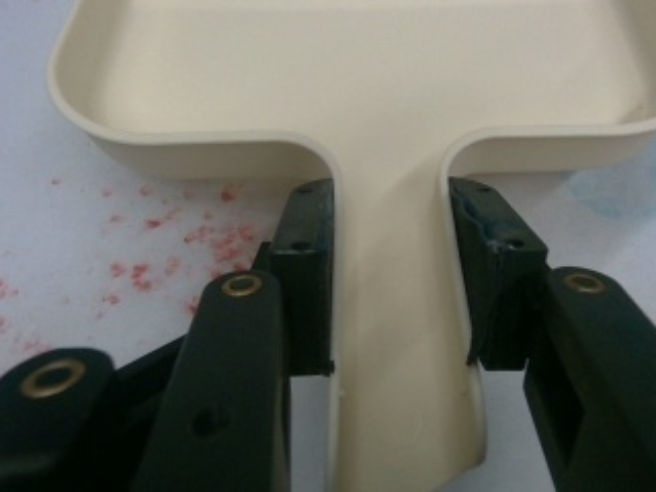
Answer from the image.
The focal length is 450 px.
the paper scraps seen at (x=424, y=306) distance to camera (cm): Not found
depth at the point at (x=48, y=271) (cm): 14
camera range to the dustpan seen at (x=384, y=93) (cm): 13
